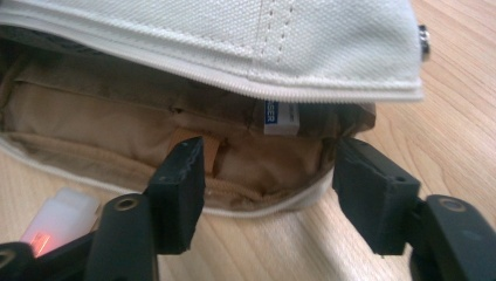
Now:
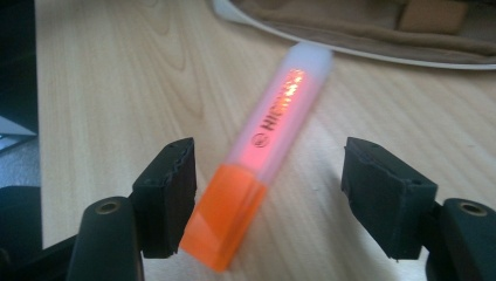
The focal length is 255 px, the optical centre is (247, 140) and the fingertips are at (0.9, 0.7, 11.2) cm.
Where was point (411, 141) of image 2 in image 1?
out of view
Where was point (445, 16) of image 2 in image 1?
[208, 154]
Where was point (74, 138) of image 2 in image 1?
out of view
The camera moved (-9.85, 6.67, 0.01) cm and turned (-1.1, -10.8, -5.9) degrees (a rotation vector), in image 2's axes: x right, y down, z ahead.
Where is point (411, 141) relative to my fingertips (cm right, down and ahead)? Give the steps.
Same point in image 1: out of view, so can't triangulate
Estimated depth: about 11.9 cm
Right of the camera = (x - centre x) * depth / focal length = (411 - 247) * 11.9 / 255 = 7.7 cm
Down from the camera = (y - centre y) * depth / focal length = (141 - 140) * 11.9 / 255 = 0.0 cm
Offset = (right, down, depth) - fingertips = (7.7, 0.0, 11.9) - (0.9, 0.7, 11.2) = (6.8, -0.7, 0.7) cm
Between the fingers? no
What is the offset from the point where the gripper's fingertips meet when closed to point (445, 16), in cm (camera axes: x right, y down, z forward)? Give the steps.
Same point in image 1: (208, 154)
Lens distortion: small
With the camera's turn undone = (208, 154) rotated by (1.1, 10.8, 5.9) degrees = (255, 147)
Disparity in x = 255 - 445 = -190 px
Pixels from centre = 255 - 247 = 8 px
Depth = (focal length * move right - pixels from centre * move ahead) / disparity = (255 * (-9.85) - 8 * 0.01) / (-190) = (-2511.75 - 0.08) / (-190) = -2511.83 / (-190) = 13.2 cm
Right of the camera = (x - centre x) * depth / focal length = (445 - 247) * 13.2 / 255 = 10.2 cm
Down from the camera = (y - centre y) * depth / focal length = (16 - 140) * 13.2 / 255 = -6.4 cm
Offset = (right, down, depth) - fingertips = (10.2, -6.4, 13.2) - (0.9, 0.7, 11.2) = (9.3, -7.1, 2.0) cm
Between the fingers? no
